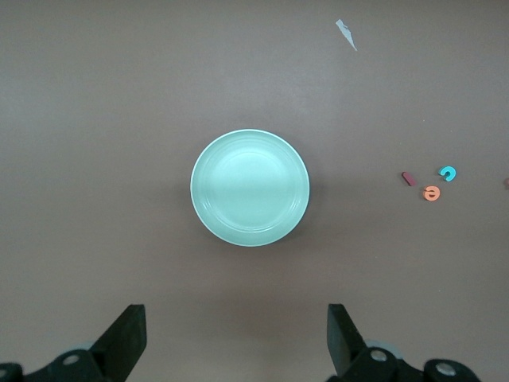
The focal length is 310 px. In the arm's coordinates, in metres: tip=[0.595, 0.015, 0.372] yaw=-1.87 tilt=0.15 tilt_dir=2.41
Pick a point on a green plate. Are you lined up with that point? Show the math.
Green plate: at (250, 179)
Where the gripper would land: (264, 181)
Gap right in the image ≈ -0.026 m
Gap up in the image ≈ 0.005 m
Image right, in the arm's axes = (cos(yaw), sin(yaw)) = (cos(-1.87), sin(-1.87)) = (-0.295, -0.956)
Image up, in the arm's axes = (-sin(yaw), cos(yaw)) = (0.956, -0.295)
Move = gap right × image right + gap up × image up = -0.026 × (-0.295, -0.956) + 0.005 × (0.956, -0.295) = (0.012, 0.023) m
Target = tip + move = (0.595, 0.015) + (0.012, 0.023) = (0.607, 0.038) m
Length of the move = √(0.012² + 0.023²) = 0.026 m
Lined up (within 0.02 m)? 0.026 ≥ 0.02, so no
